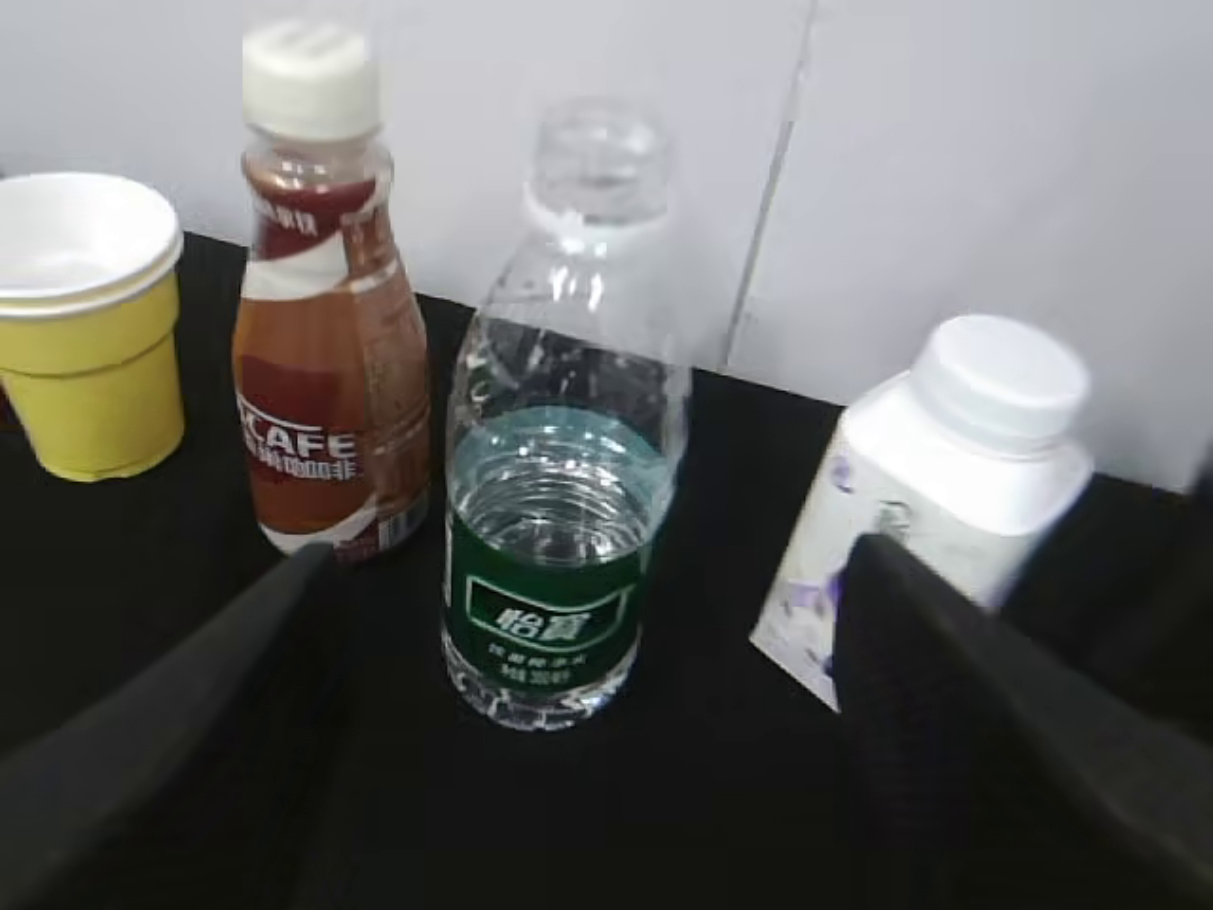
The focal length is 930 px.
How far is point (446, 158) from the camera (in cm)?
39.6
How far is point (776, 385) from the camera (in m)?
0.415
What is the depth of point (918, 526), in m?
0.234
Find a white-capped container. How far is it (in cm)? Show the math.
Pixel: (954, 459)
Endpoints: (832, 441), (1014, 574)
Size in pixels = sqrt((1014 - 832)^2 + (574 - 441)^2) = 225 px
True size: about 5.5 cm
Distance from the camera = focal length * true size / size in pixels = 930 * 5.5 / 225 = 22.7 cm
